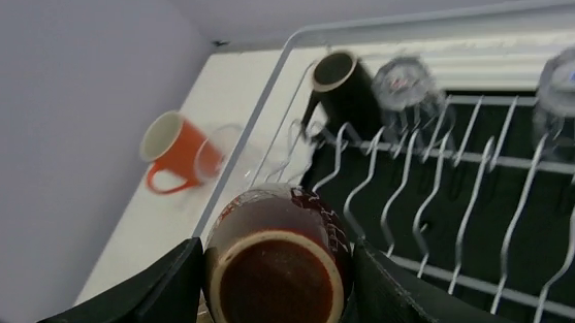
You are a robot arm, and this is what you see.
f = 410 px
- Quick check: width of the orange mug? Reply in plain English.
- 107 millimetres or so.
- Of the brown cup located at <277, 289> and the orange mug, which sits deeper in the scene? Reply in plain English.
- The orange mug is the more distant one.
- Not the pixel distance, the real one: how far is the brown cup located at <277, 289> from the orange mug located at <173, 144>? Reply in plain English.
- That's roughly 468 millimetres.
